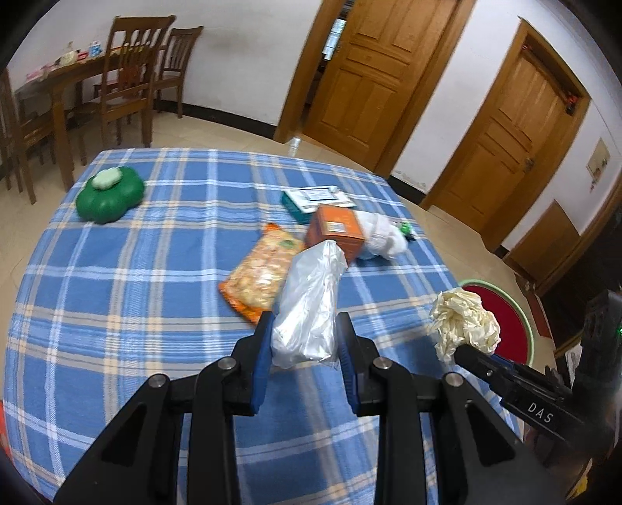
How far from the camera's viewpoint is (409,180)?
1.73 meters

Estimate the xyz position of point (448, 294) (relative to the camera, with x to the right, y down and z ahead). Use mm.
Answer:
(118, 31, 175)

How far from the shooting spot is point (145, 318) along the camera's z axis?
0.507 ft

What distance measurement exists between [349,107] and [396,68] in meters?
0.56

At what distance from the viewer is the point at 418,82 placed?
4.314ft

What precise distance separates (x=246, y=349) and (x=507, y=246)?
8.641 feet

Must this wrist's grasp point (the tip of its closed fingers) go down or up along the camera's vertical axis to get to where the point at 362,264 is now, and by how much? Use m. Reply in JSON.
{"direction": "up", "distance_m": 0.026}

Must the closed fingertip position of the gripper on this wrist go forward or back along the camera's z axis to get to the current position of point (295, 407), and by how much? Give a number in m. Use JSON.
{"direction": "forward", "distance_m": 0.019}

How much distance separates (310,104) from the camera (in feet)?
6.58

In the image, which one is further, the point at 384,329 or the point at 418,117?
the point at 418,117

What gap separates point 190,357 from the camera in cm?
15.0

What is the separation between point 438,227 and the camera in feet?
5.67

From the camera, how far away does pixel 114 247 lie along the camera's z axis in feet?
0.59

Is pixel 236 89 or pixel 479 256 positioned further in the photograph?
pixel 479 256

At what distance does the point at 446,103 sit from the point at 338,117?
3.153 feet

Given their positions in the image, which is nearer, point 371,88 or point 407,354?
point 407,354

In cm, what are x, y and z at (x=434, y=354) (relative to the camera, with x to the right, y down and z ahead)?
(13.4, 10.4, 21.3)

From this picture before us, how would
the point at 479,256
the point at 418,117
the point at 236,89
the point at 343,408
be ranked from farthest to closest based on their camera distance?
1. the point at 479,256
2. the point at 236,89
3. the point at 418,117
4. the point at 343,408

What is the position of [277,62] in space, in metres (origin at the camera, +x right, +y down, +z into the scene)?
(-0.228, -1.466, 1.353)

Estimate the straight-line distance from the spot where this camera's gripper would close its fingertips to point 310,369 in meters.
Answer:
0.07

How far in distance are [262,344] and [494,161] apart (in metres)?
2.38

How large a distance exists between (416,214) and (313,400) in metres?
1.82

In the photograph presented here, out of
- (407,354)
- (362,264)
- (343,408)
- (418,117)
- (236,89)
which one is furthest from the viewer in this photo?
(236,89)

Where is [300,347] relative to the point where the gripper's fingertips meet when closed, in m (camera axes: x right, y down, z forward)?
(-0.003, 0.005, -0.029)

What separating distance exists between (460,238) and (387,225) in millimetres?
1925

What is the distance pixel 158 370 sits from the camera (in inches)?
5.25

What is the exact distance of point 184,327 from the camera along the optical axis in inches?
6.42
